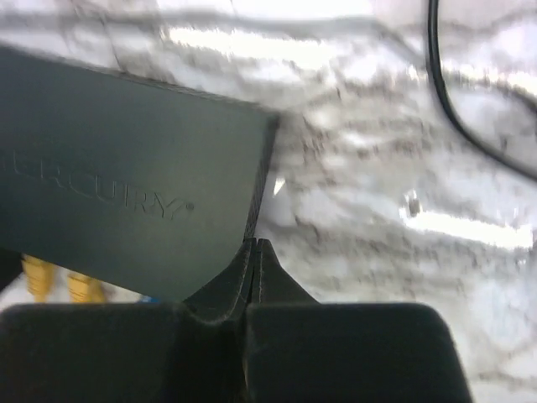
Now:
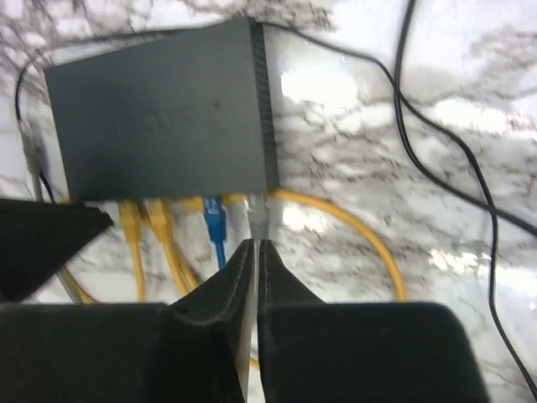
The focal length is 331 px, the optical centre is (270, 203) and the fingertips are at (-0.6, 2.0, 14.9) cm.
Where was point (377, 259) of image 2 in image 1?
[397, 259]
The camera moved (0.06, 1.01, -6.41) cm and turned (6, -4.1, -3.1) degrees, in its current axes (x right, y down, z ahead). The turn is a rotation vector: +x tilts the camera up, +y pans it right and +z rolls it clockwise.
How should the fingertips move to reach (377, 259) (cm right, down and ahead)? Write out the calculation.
Match in image 1: (397, 259)
Lens distortion: small
With the camera's turn undone = (397, 259) rotated by (-6, 4.1, 3.1) degrees = (424, 306)
Shift in x = 424 − 377 = 47 px
Pixels from centre = 424 − 270 = 154 px
Depth = (focal length × move right − pixels from centre × move ahead) / shift = (331 × 0.06 − 154 × (-6.41)) / 47 = (19.86 − (-987.14)) / 47 = 1007 / 47 = 21.4 cm
Right of the camera = (x − centre x) × depth / focal length = (377 − 270) × 21.4 / 331 = 6.9 cm
Down from the camera = (y − centre y) × depth / focal length = (259 − 203) × 21.4 / 331 = 3.6 cm
Offset = (right, down, depth) − fingertips = (6.9, 3.6, 21.4) − (-0.6, 2.0, 14.9) = (7.5, 1.6, 6.5) cm
Would the fingertips close on that exact spot? no
